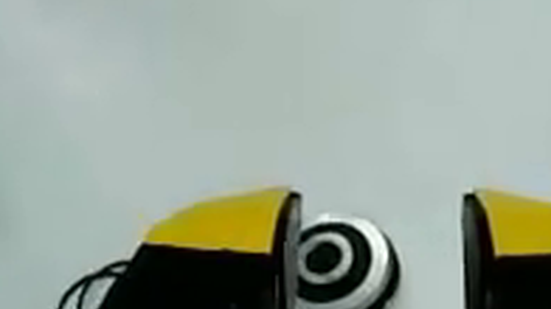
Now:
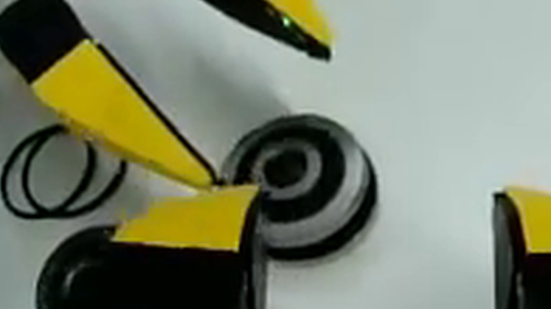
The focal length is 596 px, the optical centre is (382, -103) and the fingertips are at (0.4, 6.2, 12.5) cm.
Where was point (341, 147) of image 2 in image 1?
[366, 235]
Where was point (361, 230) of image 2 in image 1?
[386, 299]
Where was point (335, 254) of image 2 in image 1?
out of view
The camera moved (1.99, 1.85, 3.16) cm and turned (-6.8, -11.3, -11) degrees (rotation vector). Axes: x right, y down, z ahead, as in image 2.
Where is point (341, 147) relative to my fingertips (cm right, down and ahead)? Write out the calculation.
Match in image 1: (366, 235)
Lens distortion: too large to triangulate
Depth ≈ 14.6 cm
Right of the camera ≈ -1.1 cm
Down from the camera ≈ 6.5 cm
From the fingertips = (right, down, depth) - fingertips = (-1.1, 6.5, 14.6) - (0.4, 6.2, 12.5) = (-1.5, 0.3, 2.1) cm
If I closed now, would that point be between the fingertips? no
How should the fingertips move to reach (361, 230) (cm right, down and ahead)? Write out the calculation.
Match in image 1: (386, 299)
Lens distortion: too large to triangulate
Depth ≈ 14.5 cm
Right of the camera ≈ -0.6 cm
Down from the camera ≈ 9.1 cm
From the fingertips = (right, down, depth) - fingertips = (-0.6, 9.1, 14.5) - (0.4, 6.2, 12.5) = (-1.0, 2.9, 2.0) cm
If I closed now, would that point be between the fingertips? no
